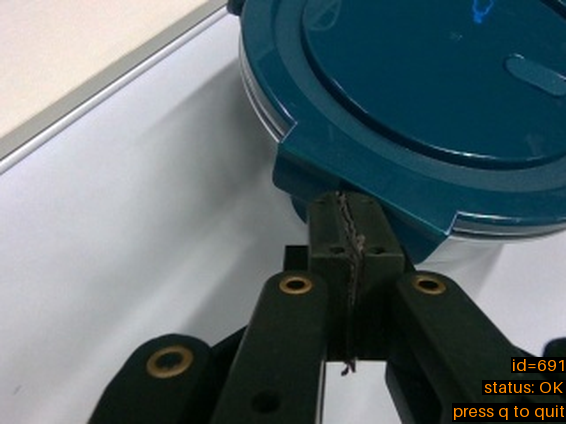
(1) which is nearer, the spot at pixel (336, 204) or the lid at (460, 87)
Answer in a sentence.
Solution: The spot at pixel (336, 204) is nearer the lens.
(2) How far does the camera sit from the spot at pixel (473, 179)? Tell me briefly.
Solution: 9.3 cm or so.
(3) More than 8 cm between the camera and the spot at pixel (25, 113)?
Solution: Yes.
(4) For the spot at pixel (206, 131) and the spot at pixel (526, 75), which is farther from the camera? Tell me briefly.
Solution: Farther: the spot at pixel (206, 131)
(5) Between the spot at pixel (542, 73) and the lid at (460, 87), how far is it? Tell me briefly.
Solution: About 3.4 cm.
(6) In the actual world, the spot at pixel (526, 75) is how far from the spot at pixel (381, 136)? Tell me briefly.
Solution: Roughly 5.9 cm in a straight line.
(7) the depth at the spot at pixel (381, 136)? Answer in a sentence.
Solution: The depth is 9.8 cm.
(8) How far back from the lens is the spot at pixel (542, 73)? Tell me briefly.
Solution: Maybe 11.8 cm.
